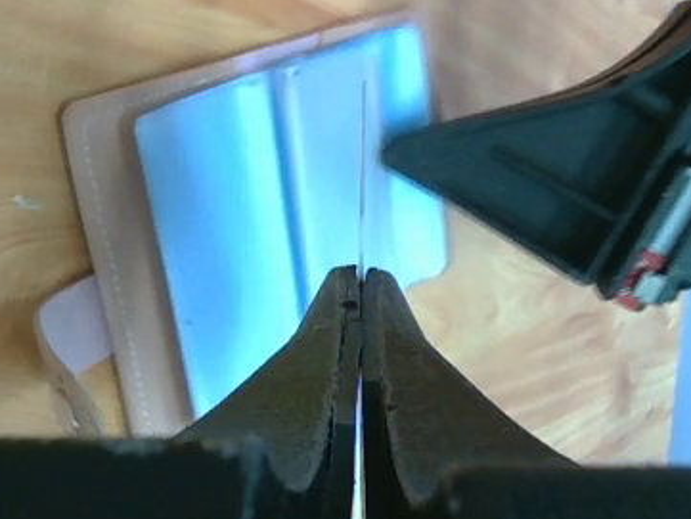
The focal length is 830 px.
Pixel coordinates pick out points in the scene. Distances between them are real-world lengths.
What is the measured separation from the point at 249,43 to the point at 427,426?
0.584 feet

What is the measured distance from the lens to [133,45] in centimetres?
20.4

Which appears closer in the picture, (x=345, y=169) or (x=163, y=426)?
(x=163, y=426)

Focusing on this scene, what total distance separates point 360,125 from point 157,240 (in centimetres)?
8.7

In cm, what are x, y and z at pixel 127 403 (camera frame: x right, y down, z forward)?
(-5.6, 3.6, 21.7)

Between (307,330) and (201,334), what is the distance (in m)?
0.12

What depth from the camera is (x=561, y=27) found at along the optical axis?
42.9 cm

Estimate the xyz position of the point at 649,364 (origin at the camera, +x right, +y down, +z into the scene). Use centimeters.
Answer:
(23.7, 8.1, 64.6)

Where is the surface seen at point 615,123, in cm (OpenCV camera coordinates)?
(8.7, -4.4, 26.2)

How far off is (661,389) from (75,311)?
590 millimetres

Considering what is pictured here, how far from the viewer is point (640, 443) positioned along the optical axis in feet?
2.12

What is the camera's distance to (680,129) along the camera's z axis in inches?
9.80

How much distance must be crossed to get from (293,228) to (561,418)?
0.30 metres

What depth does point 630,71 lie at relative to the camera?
0.26m

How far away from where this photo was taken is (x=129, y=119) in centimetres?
20.5

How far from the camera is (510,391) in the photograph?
424 mm

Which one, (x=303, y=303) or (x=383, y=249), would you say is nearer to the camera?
(x=303, y=303)

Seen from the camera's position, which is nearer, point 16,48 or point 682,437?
point 16,48

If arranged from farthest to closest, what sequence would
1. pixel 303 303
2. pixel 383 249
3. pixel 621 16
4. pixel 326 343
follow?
1. pixel 621 16
2. pixel 383 249
3. pixel 303 303
4. pixel 326 343

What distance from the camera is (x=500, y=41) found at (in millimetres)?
370

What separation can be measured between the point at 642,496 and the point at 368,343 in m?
0.08

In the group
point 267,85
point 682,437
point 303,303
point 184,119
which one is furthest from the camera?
point 682,437

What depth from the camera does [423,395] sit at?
0.09 metres
